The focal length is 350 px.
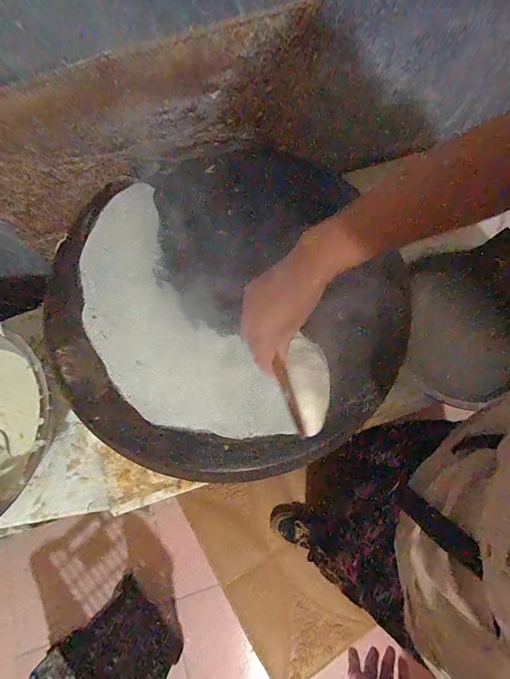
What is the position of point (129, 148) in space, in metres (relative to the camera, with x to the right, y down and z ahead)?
(-0.224, -0.339, 0.627)

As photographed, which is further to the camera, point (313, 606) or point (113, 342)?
point (313, 606)

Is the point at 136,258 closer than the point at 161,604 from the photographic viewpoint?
Yes

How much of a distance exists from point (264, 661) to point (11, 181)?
133.7 centimetres

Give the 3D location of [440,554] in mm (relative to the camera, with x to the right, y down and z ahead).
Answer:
(219, 254, 417)

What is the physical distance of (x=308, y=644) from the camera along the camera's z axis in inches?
39.71

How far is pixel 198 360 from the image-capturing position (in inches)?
19.22

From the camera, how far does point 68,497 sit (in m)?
0.68

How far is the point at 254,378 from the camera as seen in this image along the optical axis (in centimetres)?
47.6

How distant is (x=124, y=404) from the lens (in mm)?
462

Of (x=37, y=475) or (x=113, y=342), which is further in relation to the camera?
(x=37, y=475)

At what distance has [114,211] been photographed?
0.56 metres

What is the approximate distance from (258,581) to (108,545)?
0.48 meters

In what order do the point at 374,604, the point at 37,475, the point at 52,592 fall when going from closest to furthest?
the point at 374,604 < the point at 37,475 < the point at 52,592

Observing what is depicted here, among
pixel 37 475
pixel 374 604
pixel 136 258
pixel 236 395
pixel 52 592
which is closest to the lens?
pixel 236 395

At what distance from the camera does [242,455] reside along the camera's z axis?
456mm

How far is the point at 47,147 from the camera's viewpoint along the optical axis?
0.61 metres

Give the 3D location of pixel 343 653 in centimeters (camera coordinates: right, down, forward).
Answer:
(25.1, 89.1, 100.0)

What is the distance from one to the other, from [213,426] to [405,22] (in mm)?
662

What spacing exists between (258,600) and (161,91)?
1284mm

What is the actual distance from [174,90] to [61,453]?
0.70m

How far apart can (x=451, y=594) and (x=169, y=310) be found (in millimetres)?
484

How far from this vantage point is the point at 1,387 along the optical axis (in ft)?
2.32
